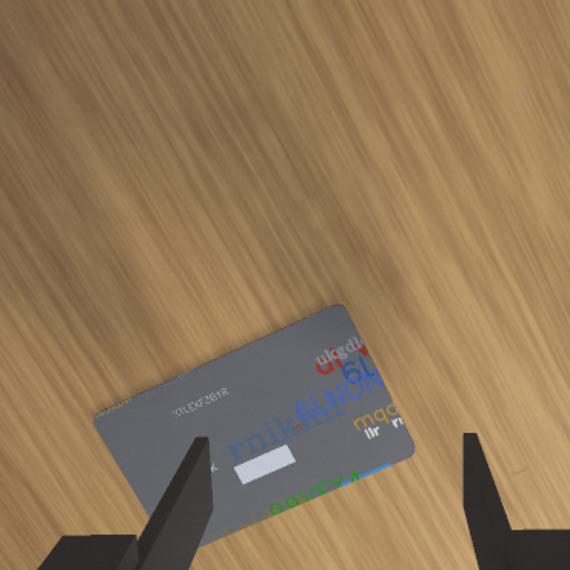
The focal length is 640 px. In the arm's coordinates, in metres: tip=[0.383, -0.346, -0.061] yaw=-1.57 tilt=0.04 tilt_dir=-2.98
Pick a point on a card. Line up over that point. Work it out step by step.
Card: at (264, 422)
Spot straight below the gripper: (340, 422)
Error right in the picture ≈ -0.023 m
Error up in the picture ≈ 0.000 m
Picture right, in the arm's axes = (cos(yaw), sin(yaw)) = (cos(-1.57), sin(-1.57)) = (0.001, -1.000)
Picture up, in the arm's axes = (-sin(yaw), cos(yaw)) = (1.000, 0.001)
Move = error right * picture right + error up * picture up = -0.023 * (0.001, -1.000) + 0.000 * (1.000, 0.001) = (0.000, 0.023) m
Target = tip + move = (0.383, -0.346) + (0.000, 0.023) = (0.383, -0.323) m
Distance to move = sqrt(0.000^2 + 0.023^2) = 0.023 m
Lined up before the move (within 0.02 m)? 0.023 >= 0.02, so no
